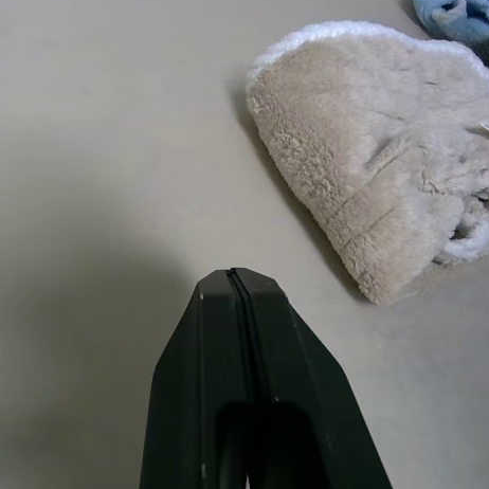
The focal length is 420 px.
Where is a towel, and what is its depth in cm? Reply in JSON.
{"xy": [376, 151], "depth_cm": 14.5}
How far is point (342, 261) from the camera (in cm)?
15.4
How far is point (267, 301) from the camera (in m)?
0.07
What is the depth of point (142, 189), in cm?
15.4
